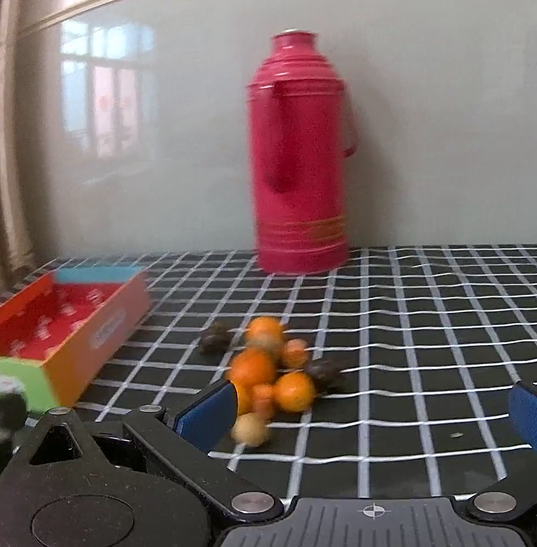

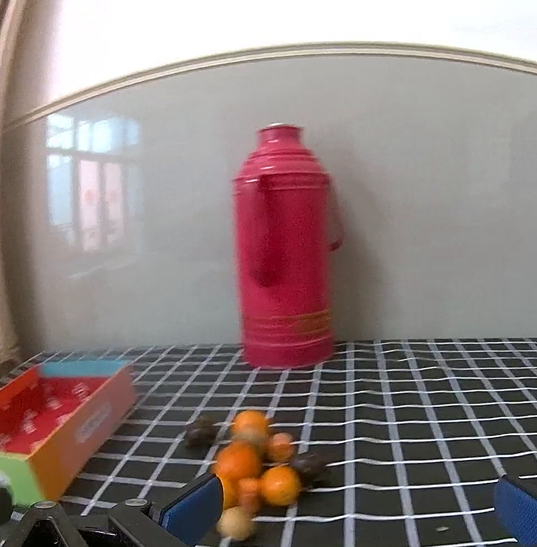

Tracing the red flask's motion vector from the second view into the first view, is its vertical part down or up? Up
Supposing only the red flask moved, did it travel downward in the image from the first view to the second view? Yes
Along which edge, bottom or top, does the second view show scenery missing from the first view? Top
